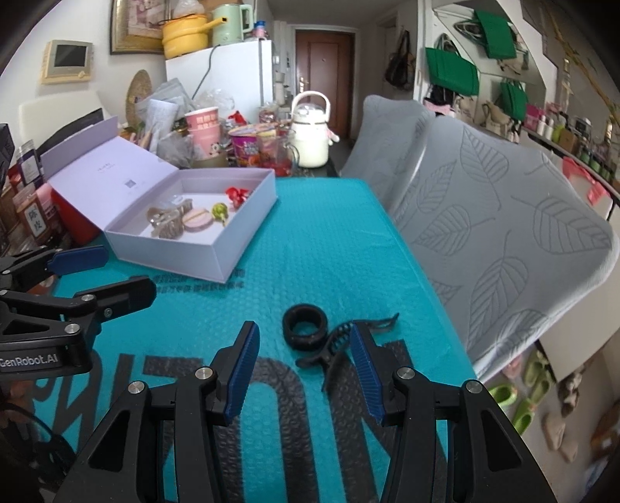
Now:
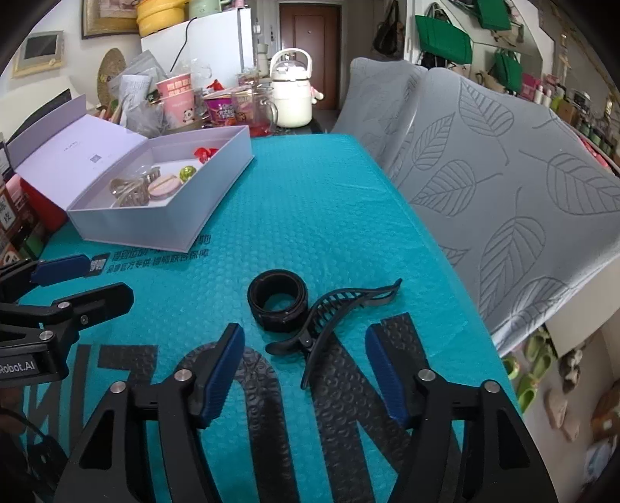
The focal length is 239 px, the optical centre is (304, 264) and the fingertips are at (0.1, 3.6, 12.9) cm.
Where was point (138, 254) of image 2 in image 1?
[177, 280]
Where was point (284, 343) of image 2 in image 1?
[309, 359]
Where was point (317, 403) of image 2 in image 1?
[332, 404]
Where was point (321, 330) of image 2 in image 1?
[336, 350]
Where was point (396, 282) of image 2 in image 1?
[395, 315]
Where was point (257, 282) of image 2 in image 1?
[289, 313]
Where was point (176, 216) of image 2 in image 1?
[218, 253]
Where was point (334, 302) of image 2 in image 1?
[347, 330]
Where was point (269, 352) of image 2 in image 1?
[297, 365]
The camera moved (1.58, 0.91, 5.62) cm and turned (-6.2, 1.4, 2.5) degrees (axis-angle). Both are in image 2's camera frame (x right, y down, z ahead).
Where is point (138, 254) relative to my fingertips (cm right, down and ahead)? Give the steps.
Match in image 1: (177, 280)
Lens distortion: too large to triangulate
Depth ~ 22.4 cm
Right of the camera ~ -19.0 cm
Down from the camera ~ -1.1 cm
Offset = (right, down, depth) - fingertips = (-19.0, -1.1, 22.4) - (0.1, 3.6, 12.9) = (-19.1, -4.7, 9.5) cm
Between the fingers? no
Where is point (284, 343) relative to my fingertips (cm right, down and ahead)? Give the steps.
Match in image 1: (309, 359)
Lens distortion: too large to triangulate
Depth ~ 14.2 cm
Right of the camera ~ -1.3 cm
Down from the camera ~ 4.9 cm
Offset = (right, down, depth) - fingertips = (-1.3, 4.9, 14.2) - (0.1, 3.6, 12.9) = (-1.4, 1.3, 1.3) cm
Between the fingers? maybe
